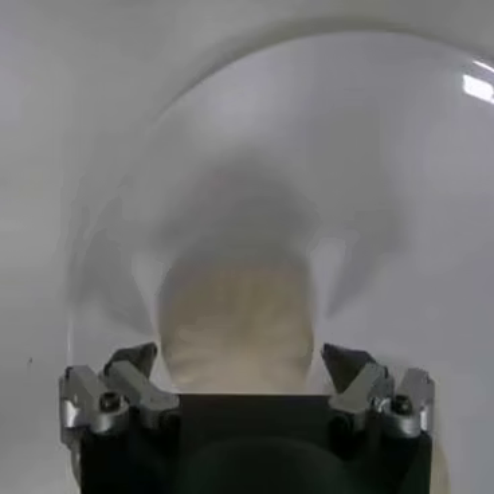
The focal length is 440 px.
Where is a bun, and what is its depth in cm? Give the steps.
Location: (235, 322)
Edges: (159, 321), (312, 321)
Size in pixels = 312 - 159 = 153 px
Physical size ≈ 9.0 cm
Distance = focal length × physical size / size in pixels = 440 × 9.0 / 153 = 25.9 cm
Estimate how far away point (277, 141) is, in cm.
23.3
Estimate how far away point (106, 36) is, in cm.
24.5
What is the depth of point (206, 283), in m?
0.253
